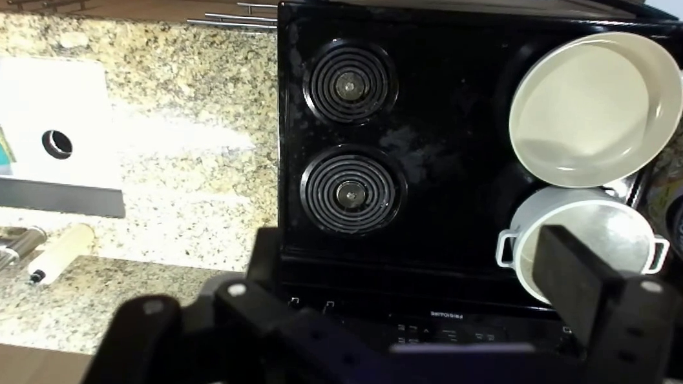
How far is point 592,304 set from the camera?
13.1 centimetres

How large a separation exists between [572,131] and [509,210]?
20.5 cm

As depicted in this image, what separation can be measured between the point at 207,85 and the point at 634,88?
0.82m

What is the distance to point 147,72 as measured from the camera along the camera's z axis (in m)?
0.99

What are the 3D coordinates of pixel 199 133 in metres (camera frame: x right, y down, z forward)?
(-0.317, -0.131, 1.042)

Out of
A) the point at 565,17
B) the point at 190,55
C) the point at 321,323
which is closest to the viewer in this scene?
the point at 321,323

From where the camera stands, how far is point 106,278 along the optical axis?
113.7cm

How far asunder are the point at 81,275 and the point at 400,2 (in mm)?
962

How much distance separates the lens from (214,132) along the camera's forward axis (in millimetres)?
1038

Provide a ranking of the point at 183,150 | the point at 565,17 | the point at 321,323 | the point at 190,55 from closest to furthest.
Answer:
1. the point at 321,323
2. the point at 565,17
3. the point at 190,55
4. the point at 183,150

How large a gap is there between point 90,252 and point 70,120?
0.34 m

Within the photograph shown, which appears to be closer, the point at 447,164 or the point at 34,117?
the point at 447,164

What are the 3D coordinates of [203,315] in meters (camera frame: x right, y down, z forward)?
(-0.033, 0.029, 0.111)

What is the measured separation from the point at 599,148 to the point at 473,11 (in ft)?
1.21

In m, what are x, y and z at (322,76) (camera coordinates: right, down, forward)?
(-0.038, -0.222, 0.914)

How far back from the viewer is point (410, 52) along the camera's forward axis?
891 mm

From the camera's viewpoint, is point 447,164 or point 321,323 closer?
point 321,323

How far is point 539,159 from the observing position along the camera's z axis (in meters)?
0.93

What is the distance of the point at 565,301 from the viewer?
0.474 ft

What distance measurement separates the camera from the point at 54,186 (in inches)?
49.52

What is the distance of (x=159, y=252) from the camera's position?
1.20 metres

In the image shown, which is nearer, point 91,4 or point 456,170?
point 456,170

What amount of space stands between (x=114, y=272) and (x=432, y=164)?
0.82 m
